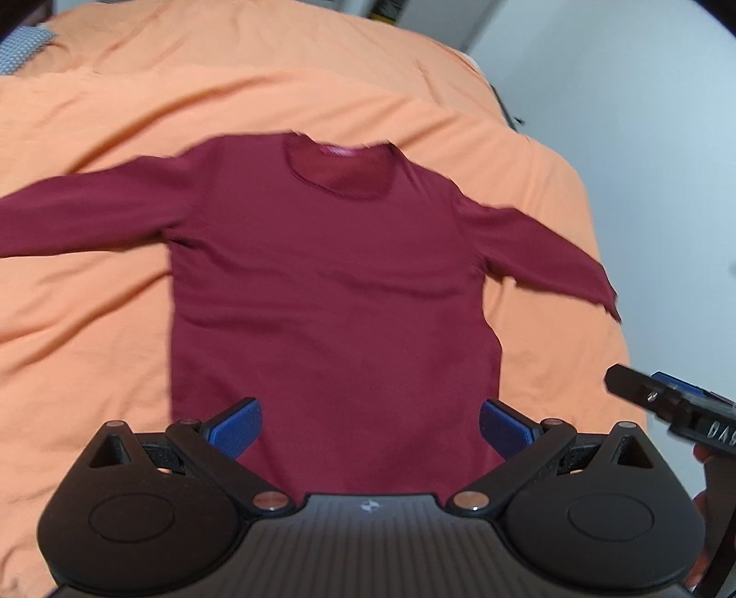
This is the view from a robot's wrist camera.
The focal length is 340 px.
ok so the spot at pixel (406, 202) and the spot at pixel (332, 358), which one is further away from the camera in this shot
the spot at pixel (406, 202)

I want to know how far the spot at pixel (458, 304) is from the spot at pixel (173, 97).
52.0 cm

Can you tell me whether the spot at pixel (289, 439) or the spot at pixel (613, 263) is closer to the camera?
the spot at pixel (289, 439)

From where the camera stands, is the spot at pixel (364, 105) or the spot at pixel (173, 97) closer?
the spot at pixel (173, 97)

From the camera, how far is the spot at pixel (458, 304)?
45.0 cm

